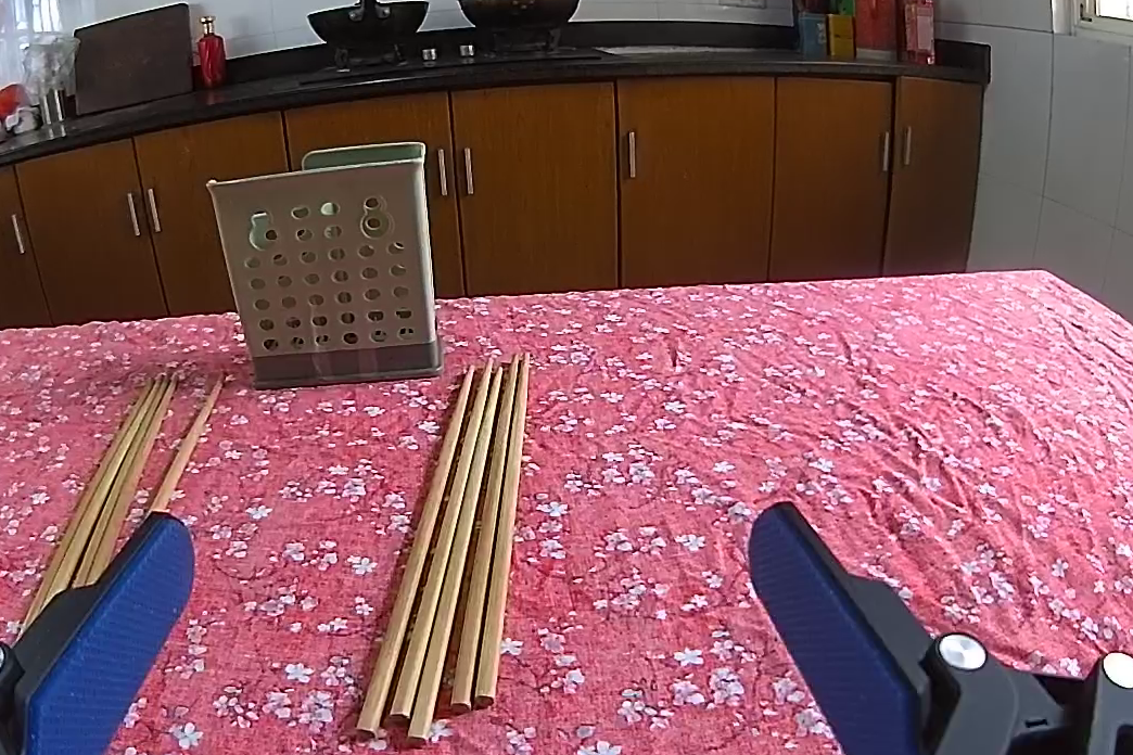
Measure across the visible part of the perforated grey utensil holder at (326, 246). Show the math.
Real size ≈ 12.7 cm
Edges: (230, 274), (430, 258)
Size in the image = √((430 - 230)² + (274 - 258)²) = 201 px
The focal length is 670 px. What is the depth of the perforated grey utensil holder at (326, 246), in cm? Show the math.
Depth = focal length × real size / size in the image = 670 × 12.7 / 201 = 42.3 cm
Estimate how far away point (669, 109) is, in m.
1.457
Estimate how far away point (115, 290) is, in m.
1.552
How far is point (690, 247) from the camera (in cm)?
160.2
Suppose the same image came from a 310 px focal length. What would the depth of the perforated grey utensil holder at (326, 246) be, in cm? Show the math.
Depth = focal length × real size / size in the image = 310 × 12.7 / 201 = 19.6 cm
